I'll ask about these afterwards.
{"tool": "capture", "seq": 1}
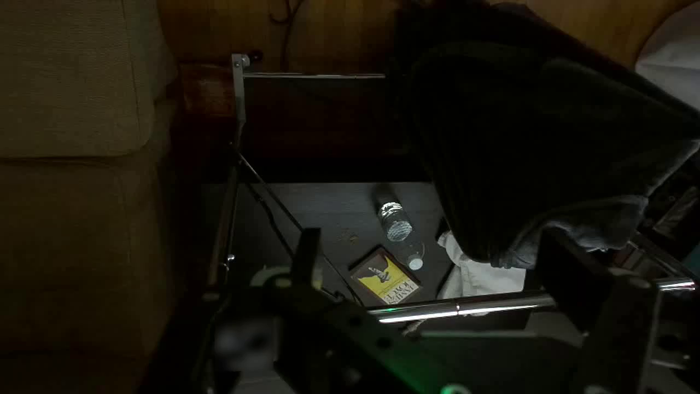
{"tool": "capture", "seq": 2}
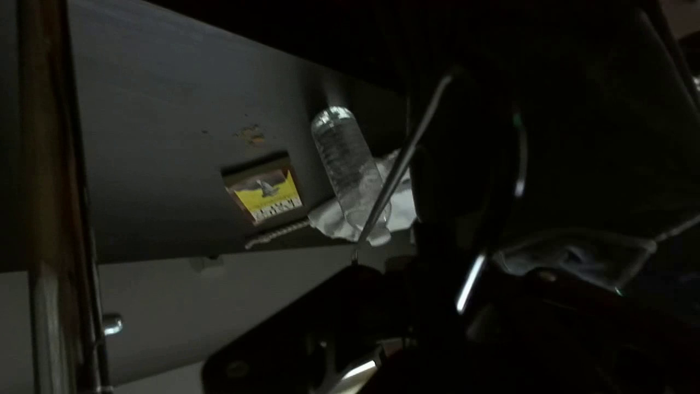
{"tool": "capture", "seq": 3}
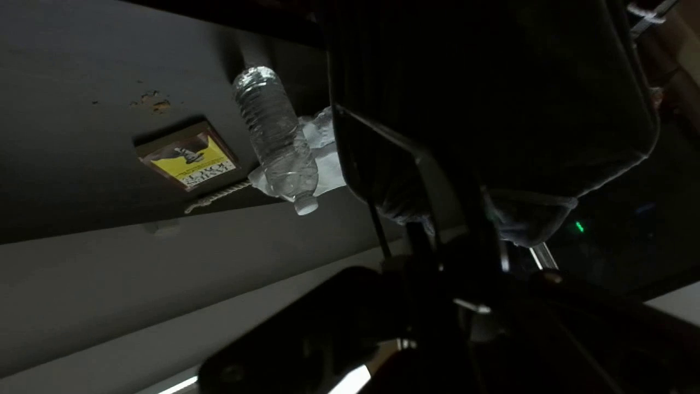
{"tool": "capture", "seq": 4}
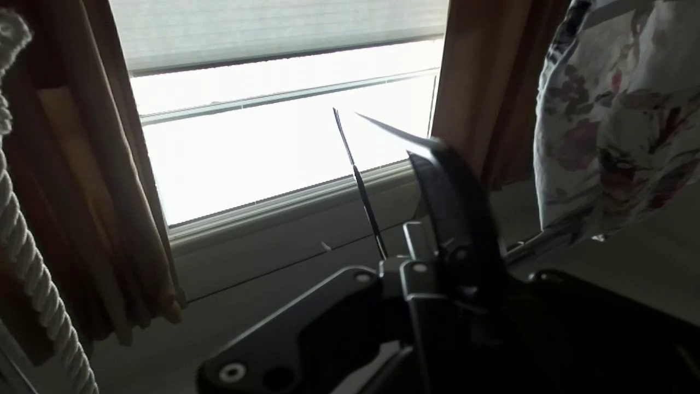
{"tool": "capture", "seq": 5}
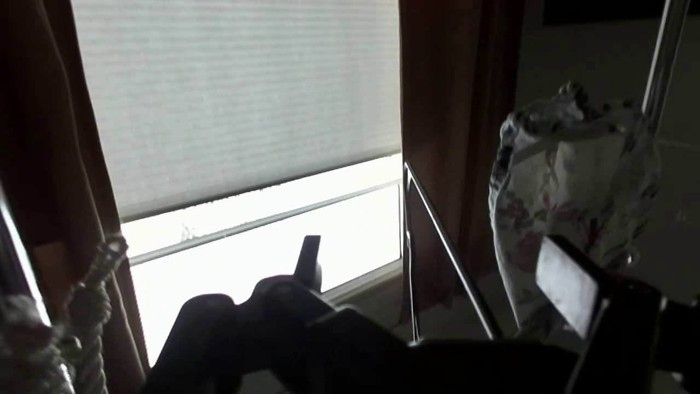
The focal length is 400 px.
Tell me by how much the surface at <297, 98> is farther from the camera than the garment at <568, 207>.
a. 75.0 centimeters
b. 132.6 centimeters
a
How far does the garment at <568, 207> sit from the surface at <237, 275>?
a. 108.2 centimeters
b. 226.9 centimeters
a
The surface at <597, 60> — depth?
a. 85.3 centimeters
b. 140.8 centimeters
b
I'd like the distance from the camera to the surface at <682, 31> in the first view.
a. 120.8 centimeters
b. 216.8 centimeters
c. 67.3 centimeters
a
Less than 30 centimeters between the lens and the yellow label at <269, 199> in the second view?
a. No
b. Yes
a
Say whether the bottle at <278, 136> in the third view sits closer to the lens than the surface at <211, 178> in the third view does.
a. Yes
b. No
a
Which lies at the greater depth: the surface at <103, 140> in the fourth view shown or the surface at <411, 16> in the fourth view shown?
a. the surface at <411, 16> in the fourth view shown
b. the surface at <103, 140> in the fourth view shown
a
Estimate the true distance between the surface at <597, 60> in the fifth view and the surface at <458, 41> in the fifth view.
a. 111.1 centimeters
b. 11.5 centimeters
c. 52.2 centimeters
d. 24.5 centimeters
c
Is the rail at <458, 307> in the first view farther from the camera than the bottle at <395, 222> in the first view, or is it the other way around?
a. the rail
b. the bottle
b
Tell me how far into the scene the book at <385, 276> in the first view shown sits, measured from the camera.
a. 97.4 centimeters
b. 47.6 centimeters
a
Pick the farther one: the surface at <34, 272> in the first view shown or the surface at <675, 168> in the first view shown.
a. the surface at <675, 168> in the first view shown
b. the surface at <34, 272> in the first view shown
b
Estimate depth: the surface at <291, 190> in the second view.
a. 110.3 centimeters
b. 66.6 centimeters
b
